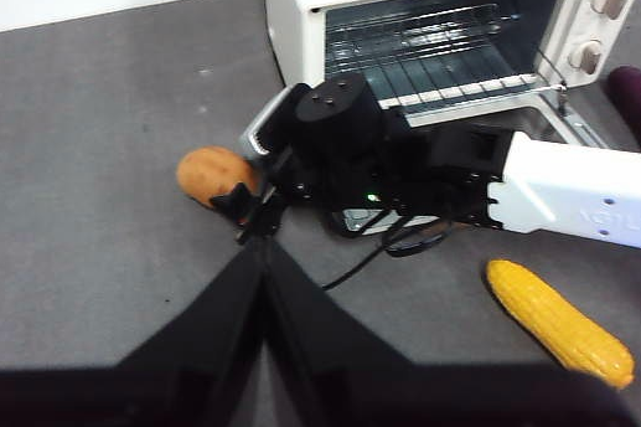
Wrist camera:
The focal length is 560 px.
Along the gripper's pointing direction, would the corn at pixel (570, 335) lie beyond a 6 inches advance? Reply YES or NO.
YES
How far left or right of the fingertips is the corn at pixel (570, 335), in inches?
right: 9.9 inches
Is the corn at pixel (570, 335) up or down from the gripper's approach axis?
down
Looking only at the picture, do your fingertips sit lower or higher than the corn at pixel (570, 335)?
higher
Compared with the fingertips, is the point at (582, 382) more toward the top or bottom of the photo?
bottom
